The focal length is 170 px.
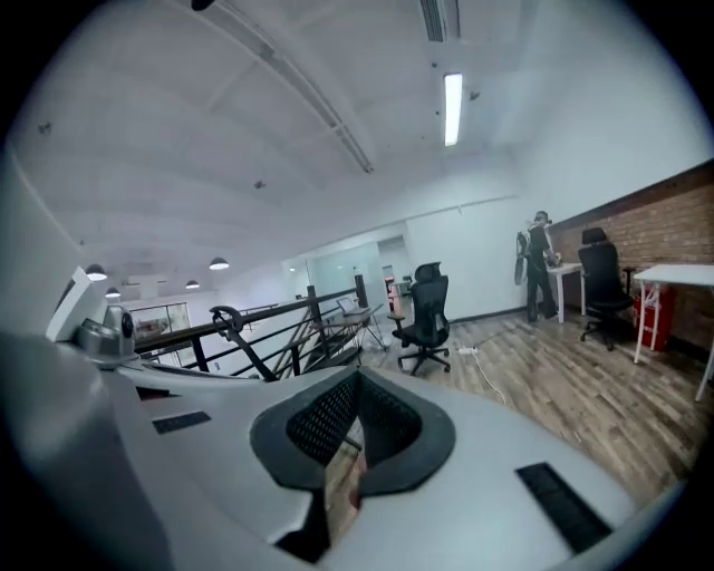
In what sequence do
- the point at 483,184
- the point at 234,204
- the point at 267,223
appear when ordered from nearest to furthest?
the point at 483,184, the point at 234,204, the point at 267,223

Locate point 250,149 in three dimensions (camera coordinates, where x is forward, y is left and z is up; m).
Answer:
(2.131, 1.895, 2.266)

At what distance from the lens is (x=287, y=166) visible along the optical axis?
2.823m

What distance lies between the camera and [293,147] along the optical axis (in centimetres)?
242.1

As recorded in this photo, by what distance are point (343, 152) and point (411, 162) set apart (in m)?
1.412

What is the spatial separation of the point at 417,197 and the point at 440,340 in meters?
2.729

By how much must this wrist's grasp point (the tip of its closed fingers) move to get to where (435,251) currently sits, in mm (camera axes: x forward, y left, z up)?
(2971, -1455, 644)

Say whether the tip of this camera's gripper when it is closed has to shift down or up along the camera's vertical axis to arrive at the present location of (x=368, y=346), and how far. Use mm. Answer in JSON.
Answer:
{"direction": "down", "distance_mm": 1053}

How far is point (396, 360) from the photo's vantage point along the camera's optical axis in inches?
82.21

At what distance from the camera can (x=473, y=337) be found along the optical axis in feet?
7.166

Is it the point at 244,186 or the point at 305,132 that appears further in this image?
the point at 244,186

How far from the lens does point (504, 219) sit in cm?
247.7

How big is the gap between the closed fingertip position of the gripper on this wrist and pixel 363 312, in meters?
2.008

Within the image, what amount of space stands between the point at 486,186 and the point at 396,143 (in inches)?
75.86

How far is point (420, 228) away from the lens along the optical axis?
3.148 meters

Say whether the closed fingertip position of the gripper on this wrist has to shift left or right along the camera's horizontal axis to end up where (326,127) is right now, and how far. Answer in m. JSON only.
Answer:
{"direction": "left", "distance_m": 0.514}

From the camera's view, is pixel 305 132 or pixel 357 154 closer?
pixel 305 132

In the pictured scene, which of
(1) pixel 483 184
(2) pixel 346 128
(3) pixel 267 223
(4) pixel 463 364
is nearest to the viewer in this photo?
(4) pixel 463 364

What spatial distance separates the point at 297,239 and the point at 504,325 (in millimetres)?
4737

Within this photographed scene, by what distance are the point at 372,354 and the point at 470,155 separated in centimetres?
416.8

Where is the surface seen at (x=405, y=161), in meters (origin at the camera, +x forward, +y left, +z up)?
(3.043, -0.939, 2.550)

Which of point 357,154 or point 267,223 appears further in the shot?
point 267,223

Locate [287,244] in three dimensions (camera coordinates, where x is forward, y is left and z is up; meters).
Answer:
(4.204, 1.956, 0.987)

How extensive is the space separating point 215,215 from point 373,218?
12.885ft

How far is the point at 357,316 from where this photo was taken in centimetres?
195.5

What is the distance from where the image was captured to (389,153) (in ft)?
9.584

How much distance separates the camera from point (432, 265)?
5.083 ft
